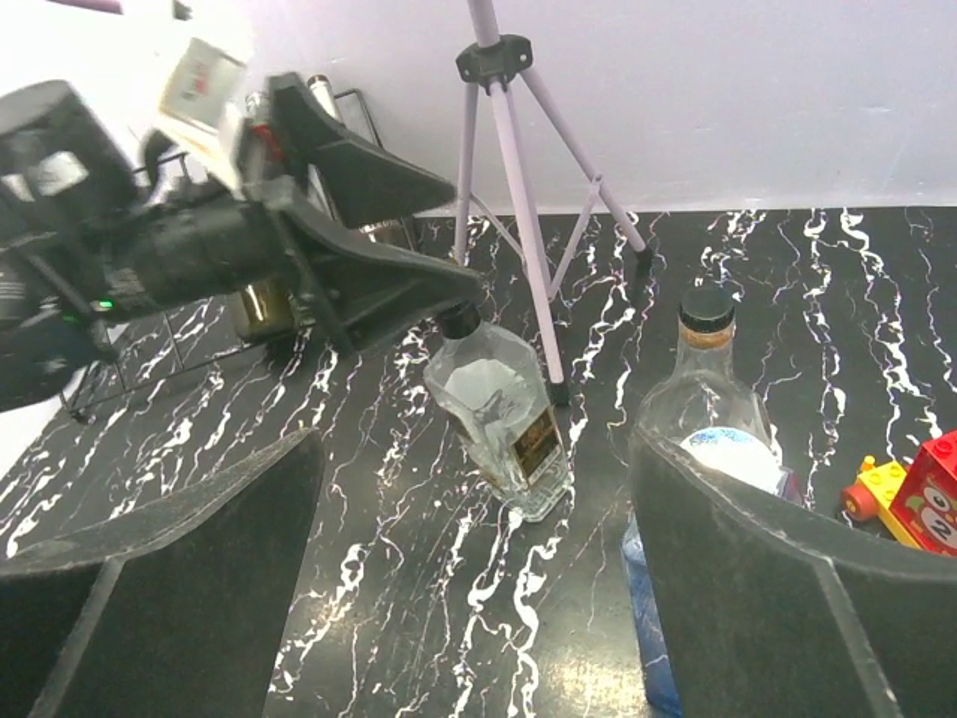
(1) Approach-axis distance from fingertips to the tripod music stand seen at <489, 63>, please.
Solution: The tripod music stand seen at <489, 63> is 39.9 centimetres ahead.
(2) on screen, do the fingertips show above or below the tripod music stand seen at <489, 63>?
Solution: The fingertips appear below the tripod music stand seen at <489, 63> in the picture.
